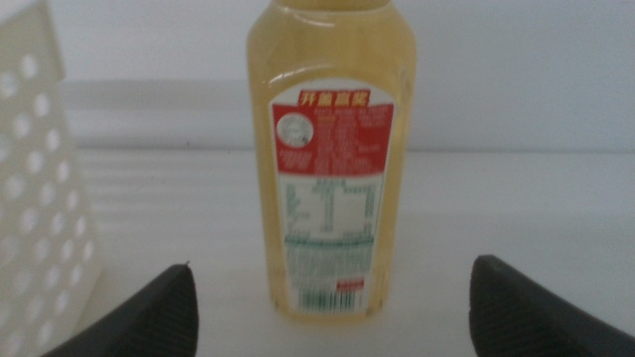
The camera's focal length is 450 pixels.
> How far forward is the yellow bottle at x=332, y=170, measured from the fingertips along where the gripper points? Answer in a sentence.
In the pointing direction, the distance still to close between the jaws and the yellow bottle at x=332, y=170 is 0.053 m.
